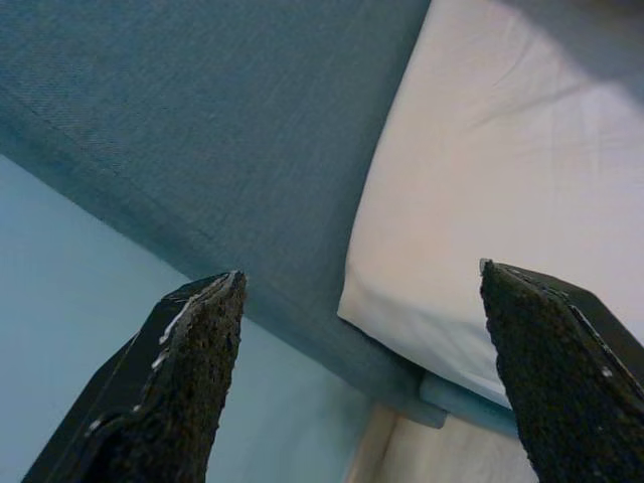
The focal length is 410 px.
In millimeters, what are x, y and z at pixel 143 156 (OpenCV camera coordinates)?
(-108, -52, 241)

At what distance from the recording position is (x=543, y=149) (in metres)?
0.29

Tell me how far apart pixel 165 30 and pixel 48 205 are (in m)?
0.15

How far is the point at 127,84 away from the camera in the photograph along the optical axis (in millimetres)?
231

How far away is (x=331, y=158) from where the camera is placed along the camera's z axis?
34.7 centimetres

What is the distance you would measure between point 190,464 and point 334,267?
0.29 m

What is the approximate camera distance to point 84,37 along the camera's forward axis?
0.21 meters

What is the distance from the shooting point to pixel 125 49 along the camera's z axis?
0.23 meters

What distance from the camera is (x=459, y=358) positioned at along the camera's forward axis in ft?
0.90

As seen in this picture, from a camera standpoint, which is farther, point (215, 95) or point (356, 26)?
point (356, 26)

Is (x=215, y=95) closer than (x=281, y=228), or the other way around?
(x=215, y=95)

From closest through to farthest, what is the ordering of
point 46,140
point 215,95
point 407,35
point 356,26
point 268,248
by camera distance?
point 46,140, point 215,95, point 268,248, point 356,26, point 407,35

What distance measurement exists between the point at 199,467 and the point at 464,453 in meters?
0.69

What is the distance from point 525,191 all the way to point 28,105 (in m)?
0.30

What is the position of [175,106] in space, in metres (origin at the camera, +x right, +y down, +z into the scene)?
(-0.093, -0.085, 0.250)

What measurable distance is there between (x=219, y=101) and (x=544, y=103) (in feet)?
0.80

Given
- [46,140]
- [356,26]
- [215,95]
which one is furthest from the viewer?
[356,26]

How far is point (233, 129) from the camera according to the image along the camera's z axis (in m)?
0.28

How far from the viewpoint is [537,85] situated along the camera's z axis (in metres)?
0.33

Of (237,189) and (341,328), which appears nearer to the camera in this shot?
(237,189)

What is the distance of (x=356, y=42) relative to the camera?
36.0cm

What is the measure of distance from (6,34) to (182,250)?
147 mm

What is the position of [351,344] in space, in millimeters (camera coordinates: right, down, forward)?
(24, 95, 387)
